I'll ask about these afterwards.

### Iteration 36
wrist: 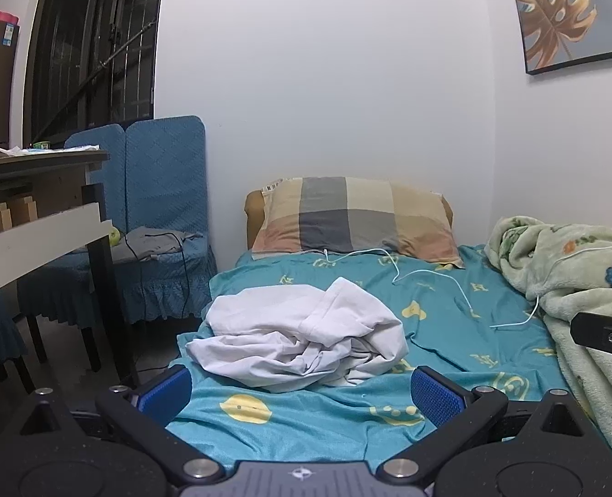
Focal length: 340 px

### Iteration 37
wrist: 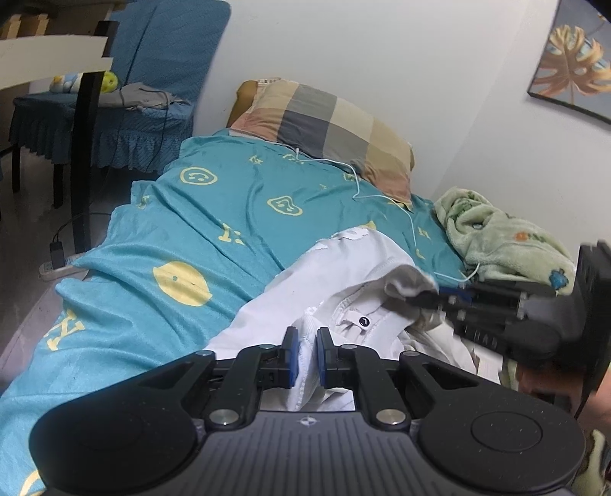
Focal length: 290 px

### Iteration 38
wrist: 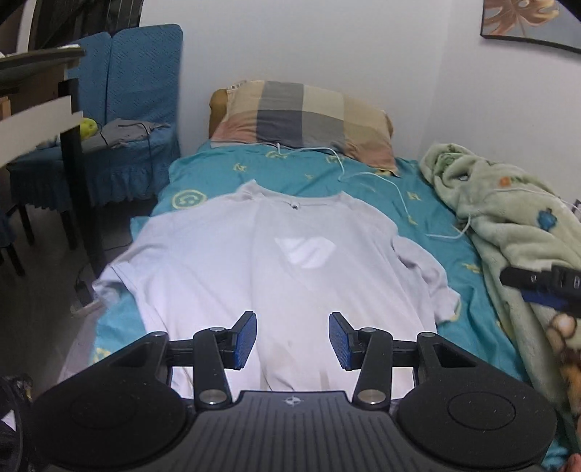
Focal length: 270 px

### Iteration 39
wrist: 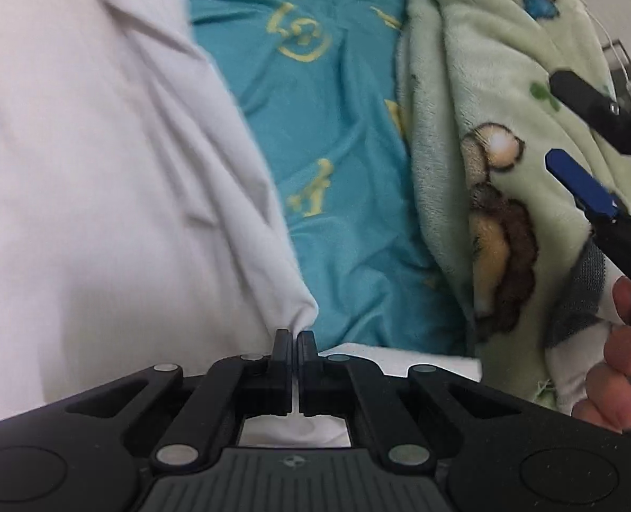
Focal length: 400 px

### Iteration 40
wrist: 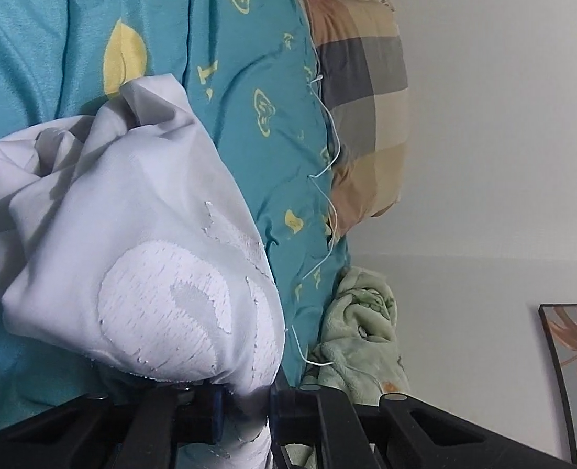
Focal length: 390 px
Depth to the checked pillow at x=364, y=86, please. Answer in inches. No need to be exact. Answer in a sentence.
The camera sees the checked pillow at x=364, y=86 at a depth of 40 in.
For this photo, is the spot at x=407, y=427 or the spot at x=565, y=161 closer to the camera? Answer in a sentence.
Out of the spot at x=407, y=427 and the spot at x=565, y=161, closest to the camera is the spot at x=407, y=427.
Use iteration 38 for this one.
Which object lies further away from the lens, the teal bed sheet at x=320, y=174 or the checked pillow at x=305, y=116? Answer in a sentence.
Of the teal bed sheet at x=320, y=174 and the checked pillow at x=305, y=116, the one sitting further away is the checked pillow.
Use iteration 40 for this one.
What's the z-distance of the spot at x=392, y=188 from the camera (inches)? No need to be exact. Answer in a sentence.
The z-distance from the camera to the spot at x=392, y=188 is 51 in.
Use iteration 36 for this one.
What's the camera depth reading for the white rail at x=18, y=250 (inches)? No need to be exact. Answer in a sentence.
The white rail at x=18, y=250 is at a depth of 17 in.
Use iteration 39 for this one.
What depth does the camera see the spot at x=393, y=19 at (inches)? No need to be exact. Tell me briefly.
The depth of the spot at x=393, y=19 is 18 in.
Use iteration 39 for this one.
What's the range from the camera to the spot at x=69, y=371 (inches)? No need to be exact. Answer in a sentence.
From the look of it, the spot at x=69, y=371 is 7 in from the camera.
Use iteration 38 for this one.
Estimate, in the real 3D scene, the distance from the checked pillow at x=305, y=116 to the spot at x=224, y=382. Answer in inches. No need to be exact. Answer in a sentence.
The real-world distance between the checked pillow at x=305, y=116 and the spot at x=224, y=382 is approximately 41 in.
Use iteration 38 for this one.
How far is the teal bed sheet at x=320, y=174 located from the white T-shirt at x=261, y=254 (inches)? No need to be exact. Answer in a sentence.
The estimated distance from the white T-shirt at x=261, y=254 to the teal bed sheet at x=320, y=174 is 17 in.
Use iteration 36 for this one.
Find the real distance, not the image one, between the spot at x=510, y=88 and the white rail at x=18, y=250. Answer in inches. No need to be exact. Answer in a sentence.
The Euclidean distance from the spot at x=510, y=88 to the white rail at x=18, y=250 measures 69 in.
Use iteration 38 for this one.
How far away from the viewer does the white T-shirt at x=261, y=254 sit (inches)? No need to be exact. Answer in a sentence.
In camera coordinates, the white T-shirt at x=261, y=254 has a depth of 15 in.
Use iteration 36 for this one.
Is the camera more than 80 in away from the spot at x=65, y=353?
No
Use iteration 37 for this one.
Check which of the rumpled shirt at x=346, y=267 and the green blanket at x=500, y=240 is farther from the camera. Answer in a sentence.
Out of the rumpled shirt at x=346, y=267 and the green blanket at x=500, y=240, the one further from the camera is the green blanket.
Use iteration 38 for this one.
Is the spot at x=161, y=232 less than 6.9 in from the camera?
No
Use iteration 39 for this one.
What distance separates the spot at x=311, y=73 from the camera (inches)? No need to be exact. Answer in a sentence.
The distance from the camera to the spot at x=311, y=73 is 13 in.
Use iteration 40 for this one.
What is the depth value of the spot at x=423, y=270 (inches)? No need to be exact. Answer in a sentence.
The photo places the spot at x=423, y=270 at a depth of 61 in.
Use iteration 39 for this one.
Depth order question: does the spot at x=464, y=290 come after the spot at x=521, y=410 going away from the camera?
Yes
